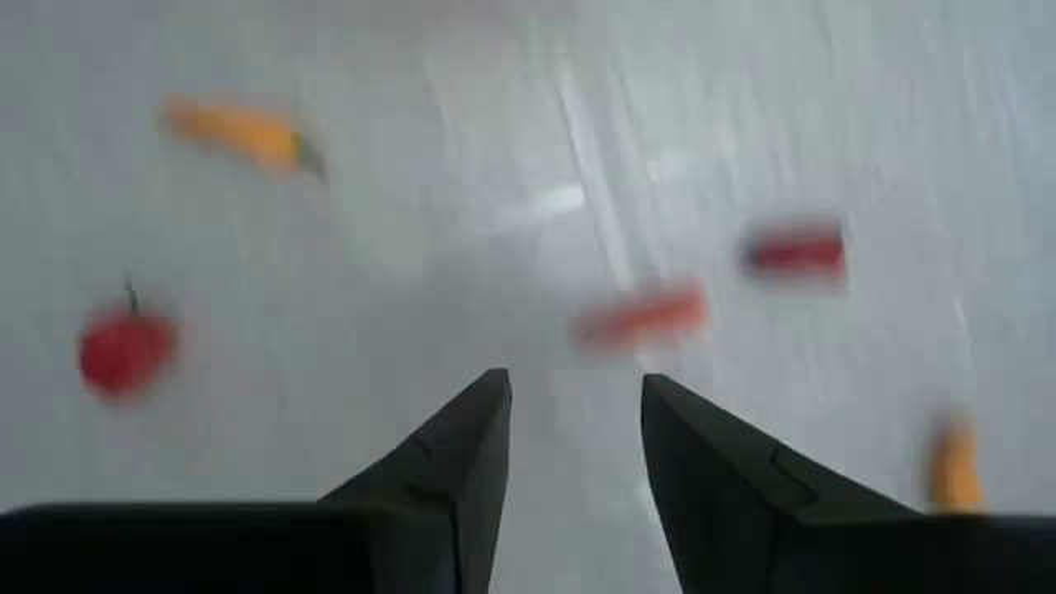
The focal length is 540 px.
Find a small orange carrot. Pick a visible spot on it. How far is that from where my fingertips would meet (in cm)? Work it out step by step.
Where the fingertips would meet: at (581, 391), depth ~ 10.9 cm
Small orange carrot: at (248, 131), depth ~ 20.3 cm
Ahead = object depth - fingertip depth = 20.3 - 10.9 = 9.4 cm
Right of the fingertips ~ -11.8 cm
Down from the fingertips ~ -8.3 cm
Straight-line distance = sqrt(ahead**2 + right**2 + down**2) = sqrt(9.4**2 + (-11.8)**2 + (-8.3)**2) = 17.2 cm
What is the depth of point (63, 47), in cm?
20.9
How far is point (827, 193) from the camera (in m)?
0.228
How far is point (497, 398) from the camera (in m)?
0.089
